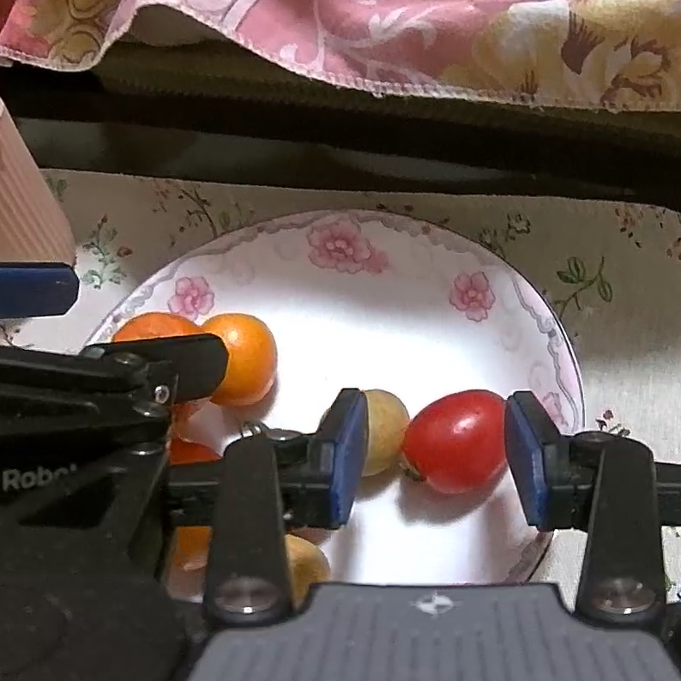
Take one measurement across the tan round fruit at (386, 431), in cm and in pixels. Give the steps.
Physical size ~ 2.4 cm
Endpoints: (385, 470), (388, 392)
Size in pixels = sqrt((388 - 385)**2 + (470 - 392)**2) = 78 px
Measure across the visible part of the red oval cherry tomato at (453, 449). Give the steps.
Physical size ~ 3.0 cm
Endpoints: (453, 394), (453, 494)
Size in pixels = 494 - 394 = 100 px
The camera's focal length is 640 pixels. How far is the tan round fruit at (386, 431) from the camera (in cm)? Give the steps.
Distance = focal length * physical size / size in pixels = 640 * 2.4 / 78 = 19.7 cm
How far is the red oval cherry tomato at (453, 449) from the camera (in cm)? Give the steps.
Distance = focal length * physical size / size in pixels = 640 * 3.0 / 100 = 19.2 cm
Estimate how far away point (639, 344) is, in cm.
22.7
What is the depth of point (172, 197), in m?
0.303
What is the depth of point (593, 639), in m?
0.051
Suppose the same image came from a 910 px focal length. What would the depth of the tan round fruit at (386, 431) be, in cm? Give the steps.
Distance = focal length * physical size / size in pixels = 910 * 2.4 / 78 = 28.0 cm
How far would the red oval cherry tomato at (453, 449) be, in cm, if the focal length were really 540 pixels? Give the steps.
Distance = focal length * physical size / size in pixels = 540 * 3.0 / 100 = 16.2 cm
